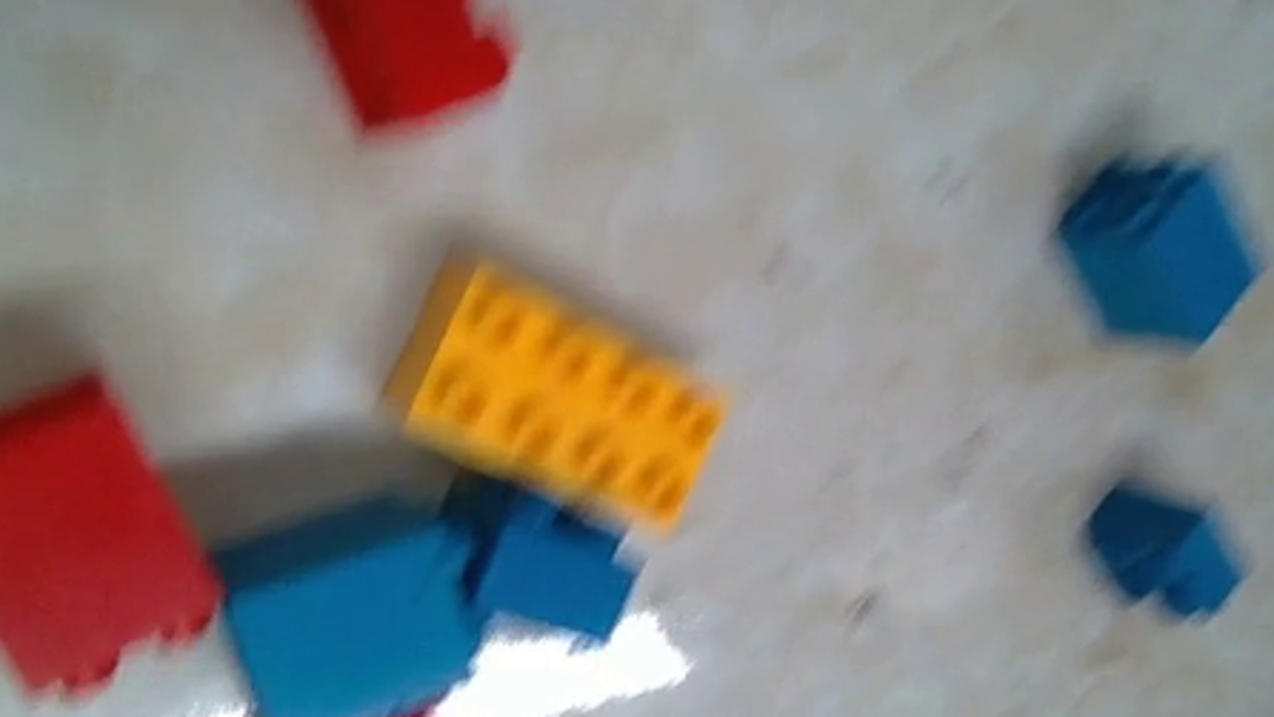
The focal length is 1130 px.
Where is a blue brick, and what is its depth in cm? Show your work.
Location: (1152, 238)
Edges: (1118, 164), (1205, 338)
Apparent size = sqrt((1205 - 1118)^2 + (338 - 164)^2) = 195 px
Real size ≈ 5.1 cm
Distance from the camera = focal length * real size / apparent size = 1130 * 5.1 / 195 = 29.6 cm
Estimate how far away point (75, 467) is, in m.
0.17
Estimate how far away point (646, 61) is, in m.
0.24
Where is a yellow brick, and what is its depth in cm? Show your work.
Location: (544, 398)
Edges: (416, 332), (697, 473)
Apparent size = sqrt((697 - 416)^2 + (473 - 332)^2) = 314 px
Real size ≈ 6.5 cm
Distance from the camera = focal length * real size / apparent size = 1130 * 6.5 / 314 = 23.4 cm
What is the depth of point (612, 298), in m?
0.24
